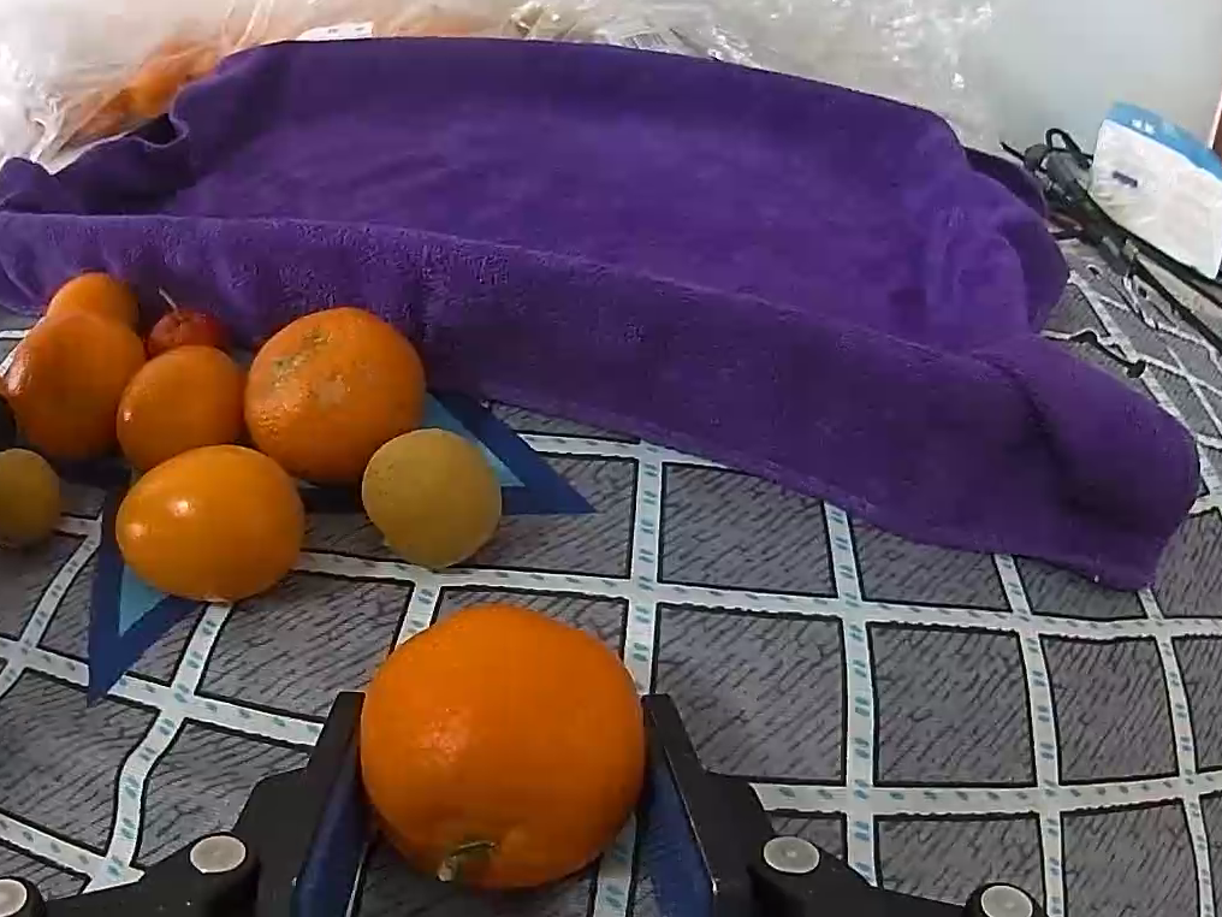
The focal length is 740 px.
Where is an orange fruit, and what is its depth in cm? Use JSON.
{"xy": [499, 751], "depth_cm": 8.9}
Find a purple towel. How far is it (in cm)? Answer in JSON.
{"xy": [766, 273], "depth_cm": 20.6}
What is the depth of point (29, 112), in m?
0.30
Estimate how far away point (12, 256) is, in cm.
21.2
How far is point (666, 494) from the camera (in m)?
0.16
